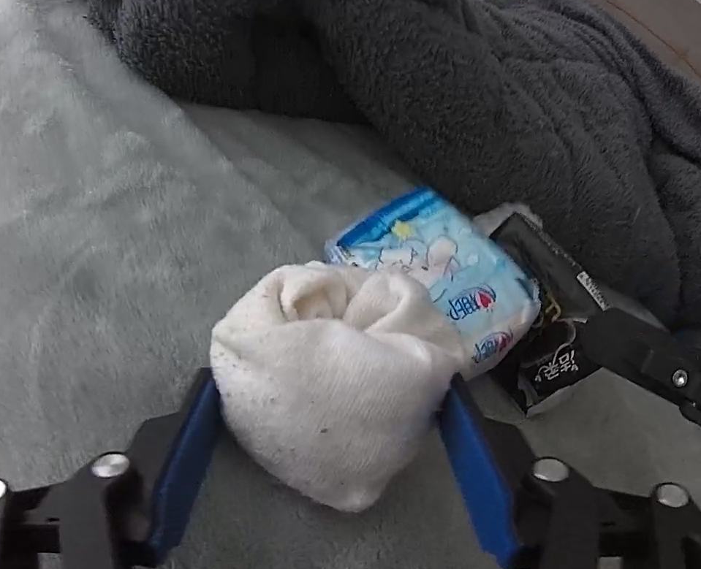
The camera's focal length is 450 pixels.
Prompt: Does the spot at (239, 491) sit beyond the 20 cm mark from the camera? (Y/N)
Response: N

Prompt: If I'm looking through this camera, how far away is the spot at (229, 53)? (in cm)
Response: 18.4

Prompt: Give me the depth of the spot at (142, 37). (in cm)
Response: 16.9

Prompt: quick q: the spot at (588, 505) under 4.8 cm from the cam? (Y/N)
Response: N

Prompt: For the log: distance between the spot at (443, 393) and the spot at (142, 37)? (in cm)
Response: 19.3

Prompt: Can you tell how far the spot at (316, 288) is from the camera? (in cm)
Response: 11.1

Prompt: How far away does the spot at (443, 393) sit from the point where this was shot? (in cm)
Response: 10.2

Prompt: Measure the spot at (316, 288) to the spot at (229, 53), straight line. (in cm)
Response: 13.8

